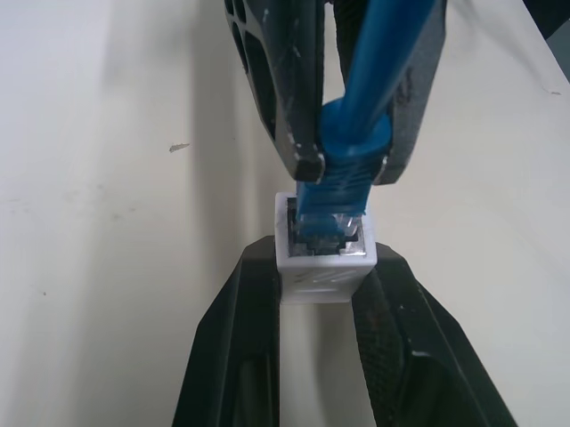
The pale bench at column 106, row 222 and the coupler at column 322, row 259 differ in depth, and the closer of them is the coupler.
Along the optical axis, pixel column 232, row 122 lies beyond pixel column 308, row 197 by 8 cm.
Pixel column 138, row 130 appears at a camera distance of 13 cm.
Pixel column 370, row 228 is at a depth of 8 cm.
Looking through the camera, pixel column 284, row 276 is about 8 cm away.
